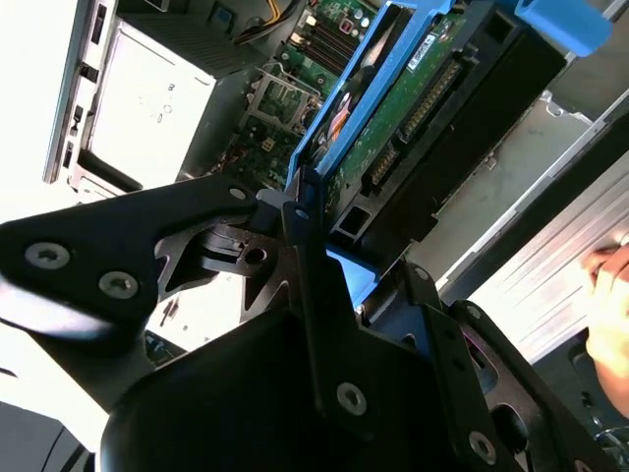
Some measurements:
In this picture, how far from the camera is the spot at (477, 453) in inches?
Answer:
2.7 in.
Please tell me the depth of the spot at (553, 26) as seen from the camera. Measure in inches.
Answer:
3.5 in.
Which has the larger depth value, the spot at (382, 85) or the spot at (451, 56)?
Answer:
The spot at (382, 85).
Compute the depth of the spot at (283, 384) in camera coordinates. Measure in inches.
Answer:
2.8 in.
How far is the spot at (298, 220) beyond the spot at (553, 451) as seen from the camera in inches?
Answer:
1.1 in.
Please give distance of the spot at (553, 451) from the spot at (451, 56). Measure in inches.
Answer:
3.8 in.
